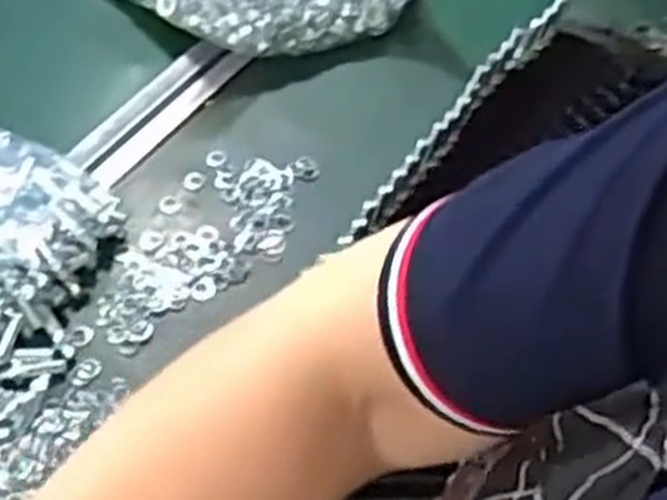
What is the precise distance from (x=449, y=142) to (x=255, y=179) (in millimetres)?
122

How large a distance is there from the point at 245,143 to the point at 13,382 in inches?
8.85

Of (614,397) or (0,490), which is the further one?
(0,490)

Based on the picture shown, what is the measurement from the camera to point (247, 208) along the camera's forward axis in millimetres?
630

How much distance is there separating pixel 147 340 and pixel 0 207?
119mm

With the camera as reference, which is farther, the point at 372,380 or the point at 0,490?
the point at 0,490

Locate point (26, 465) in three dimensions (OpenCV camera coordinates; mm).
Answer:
(-159, 113, 508)

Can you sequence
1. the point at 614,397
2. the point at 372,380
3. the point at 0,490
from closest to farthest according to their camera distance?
the point at 614,397, the point at 372,380, the point at 0,490

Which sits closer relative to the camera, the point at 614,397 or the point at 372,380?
the point at 614,397

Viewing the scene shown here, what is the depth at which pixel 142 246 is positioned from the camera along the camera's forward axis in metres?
0.604

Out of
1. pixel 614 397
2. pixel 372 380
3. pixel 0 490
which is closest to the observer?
pixel 614 397

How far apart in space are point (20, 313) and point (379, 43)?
1.123 ft

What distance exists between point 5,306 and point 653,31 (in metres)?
0.510

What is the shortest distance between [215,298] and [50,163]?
13.9 cm

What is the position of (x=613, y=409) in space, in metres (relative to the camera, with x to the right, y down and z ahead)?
(0.077, 0.044, 0.307)

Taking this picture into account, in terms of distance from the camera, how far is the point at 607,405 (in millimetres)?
309

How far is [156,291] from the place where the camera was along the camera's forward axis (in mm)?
584

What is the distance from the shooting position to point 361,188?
2.139ft

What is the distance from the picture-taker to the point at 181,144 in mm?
655

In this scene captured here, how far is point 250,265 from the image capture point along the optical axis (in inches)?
23.86

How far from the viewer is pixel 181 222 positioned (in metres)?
0.617

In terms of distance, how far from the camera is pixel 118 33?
28.82 inches

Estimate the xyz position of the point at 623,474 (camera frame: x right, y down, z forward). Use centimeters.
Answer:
(7.5, 5.9, 29.0)
